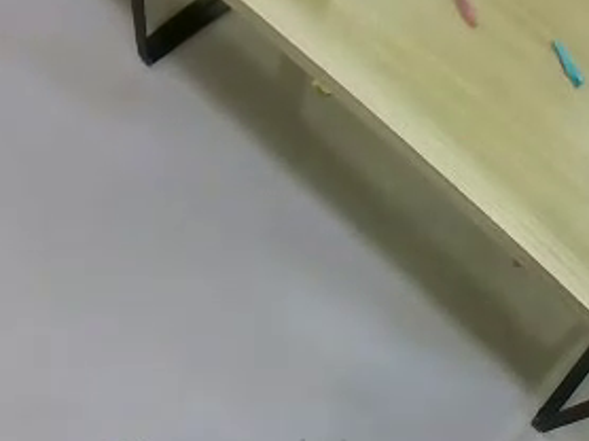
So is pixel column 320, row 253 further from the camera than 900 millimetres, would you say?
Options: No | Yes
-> No
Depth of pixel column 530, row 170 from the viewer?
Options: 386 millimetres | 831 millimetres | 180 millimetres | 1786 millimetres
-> 386 millimetres
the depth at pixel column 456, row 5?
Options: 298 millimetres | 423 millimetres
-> 423 millimetres
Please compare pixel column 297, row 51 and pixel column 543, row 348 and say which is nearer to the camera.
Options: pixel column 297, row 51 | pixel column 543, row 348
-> pixel column 297, row 51
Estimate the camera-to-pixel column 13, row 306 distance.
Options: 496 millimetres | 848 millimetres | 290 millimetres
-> 496 millimetres
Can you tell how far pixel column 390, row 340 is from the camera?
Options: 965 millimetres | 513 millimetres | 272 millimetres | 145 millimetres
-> 513 millimetres
